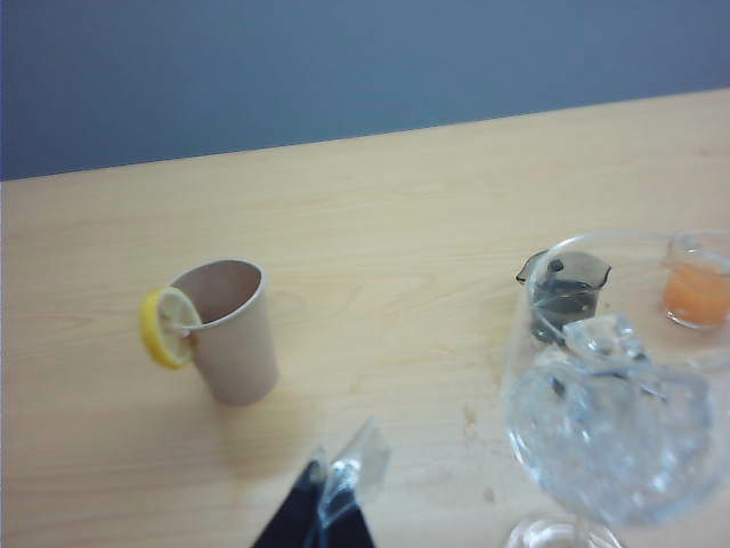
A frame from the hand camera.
At what distance from the camera does the lemon slice appear? I need it in millimetres. Roughly is fine. Leave out the unit.
333
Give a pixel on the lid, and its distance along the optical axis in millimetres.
not in frame
